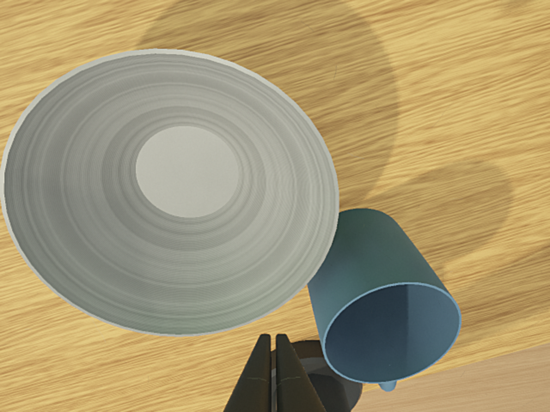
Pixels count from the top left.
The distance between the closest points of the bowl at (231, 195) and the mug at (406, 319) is 11 mm.
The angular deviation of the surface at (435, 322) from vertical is 0°.
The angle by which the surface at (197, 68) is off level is 53°.
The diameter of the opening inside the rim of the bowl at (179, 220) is 149 mm.
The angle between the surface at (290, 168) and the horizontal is 47°.
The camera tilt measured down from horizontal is 60°.
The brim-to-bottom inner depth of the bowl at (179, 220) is 51 mm.
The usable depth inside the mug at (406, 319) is 71 mm.
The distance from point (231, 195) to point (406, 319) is 136 mm.
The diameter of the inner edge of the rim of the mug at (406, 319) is 72 mm.
